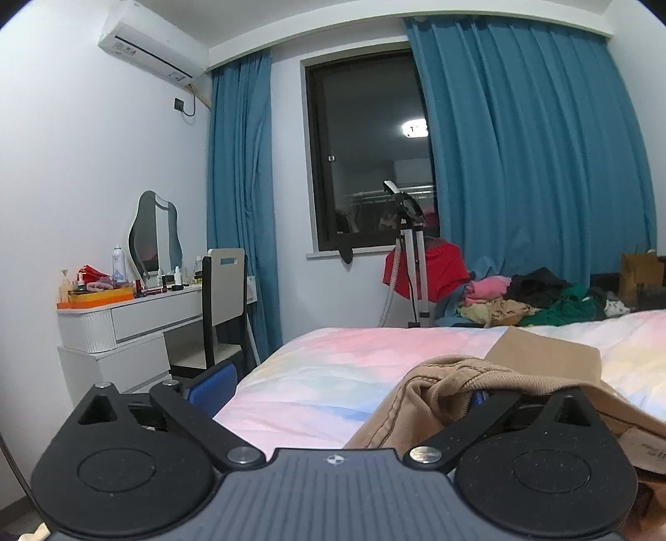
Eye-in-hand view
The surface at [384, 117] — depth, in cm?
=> 183.8 centimetres
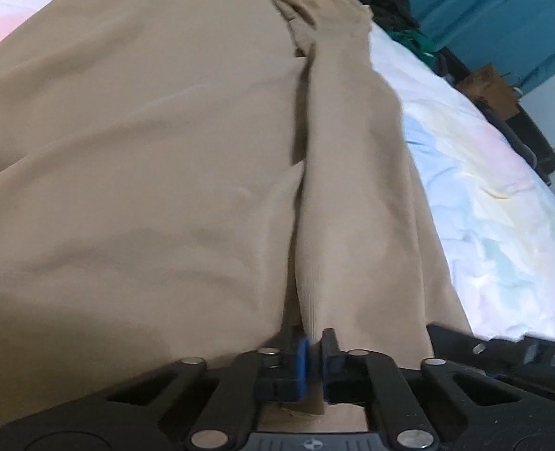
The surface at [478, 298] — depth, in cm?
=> 28.7 centimetres
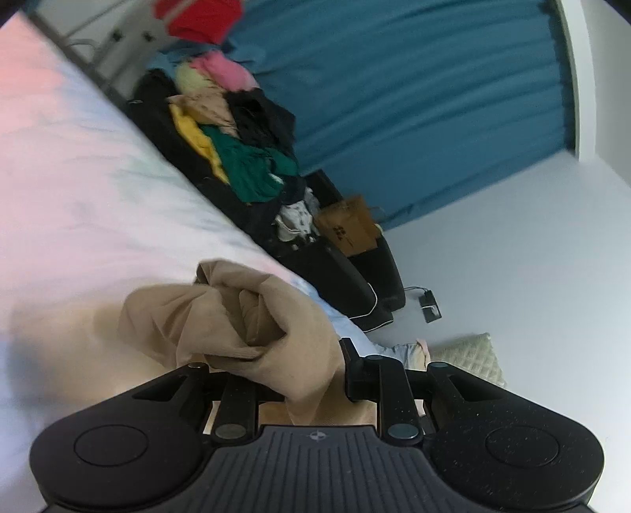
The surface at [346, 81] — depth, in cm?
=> 122.3 centimetres
